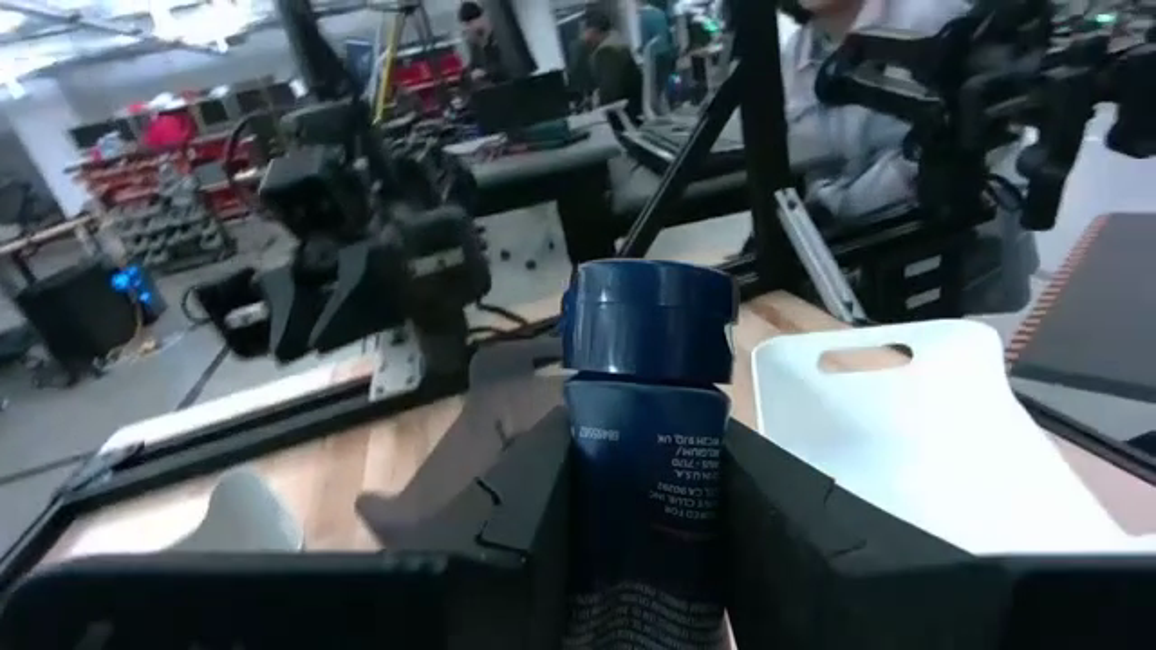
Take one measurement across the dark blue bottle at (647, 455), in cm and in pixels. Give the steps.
True size ≈ 2.2 cm
Opposite edges: (577, 455), (719, 455)
Apparent size = 719 − 577 = 142 px
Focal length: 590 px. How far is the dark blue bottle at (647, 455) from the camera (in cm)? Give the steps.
Distance = focal length × true size ÷ apparent size = 590 × 2.2 ÷ 142 = 9.1 cm
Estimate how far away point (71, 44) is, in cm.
379.6
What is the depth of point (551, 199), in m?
0.881
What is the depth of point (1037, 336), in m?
1.811
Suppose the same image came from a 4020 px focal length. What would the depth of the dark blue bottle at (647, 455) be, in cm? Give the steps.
Distance = focal length × true size ÷ apparent size = 4020 × 2.2 ÷ 142 = 62.3 cm
